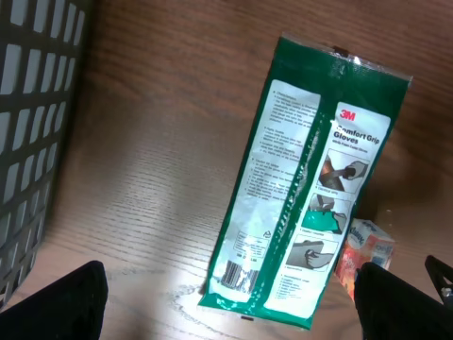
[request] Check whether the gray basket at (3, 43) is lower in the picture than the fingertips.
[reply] no
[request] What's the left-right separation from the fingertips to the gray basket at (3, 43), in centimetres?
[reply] 10.9 centimetres left
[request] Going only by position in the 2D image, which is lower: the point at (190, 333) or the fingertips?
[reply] the point at (190, 333)
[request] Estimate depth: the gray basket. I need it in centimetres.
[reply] about 14.7 centimetres
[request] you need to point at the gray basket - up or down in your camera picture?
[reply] up
